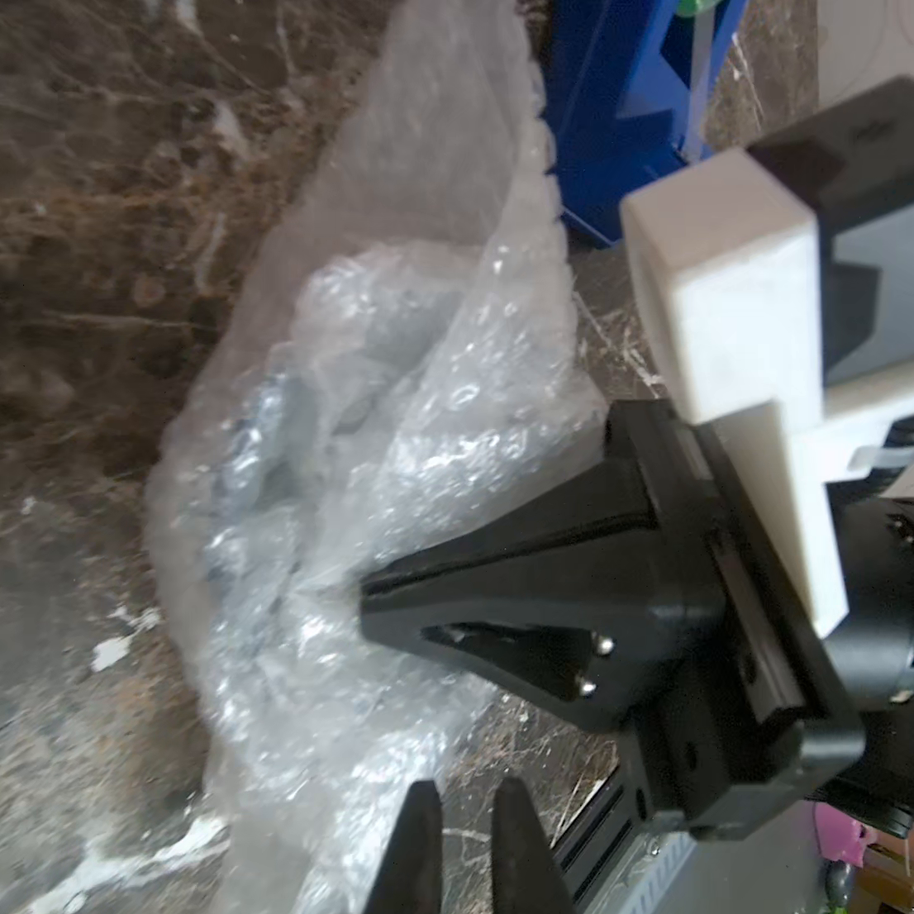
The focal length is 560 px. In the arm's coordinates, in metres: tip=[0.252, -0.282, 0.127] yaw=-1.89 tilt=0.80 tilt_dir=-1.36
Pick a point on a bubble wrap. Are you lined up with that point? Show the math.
Bubble wrap: pixel (392, 404)
Going straight down, the gripper lands at: (309, 692)
Gap right in the picture ~ 0.009 m
Gap up in the picture ~ 0.066 m
Picture right, in the arm's axes = (cos(yaw), sin(yaw)) = (cos(-1.89), sin(-1.89)) = (-0.314, -0.949)
Picture up, in the arm's axes = (-sin(yaw), cos(yaw)) = (0.949, -0.314)
Move = gap right * picture right + gap up * picture up = 0.009 * (-0.314, -0.949) + 0.066 * (0.949, -0.314) = (0.060, -0.029) m
Goal = tip + move = (0.252, -0.282) + (0.060, -0.029) = (0.312, -0.311) m
Distance to move = sqrt(0.060**2 + (-0.029)**2) = 0.067 m
Lined up (within 0.02 m)? 0.067 >= 0.02, so no
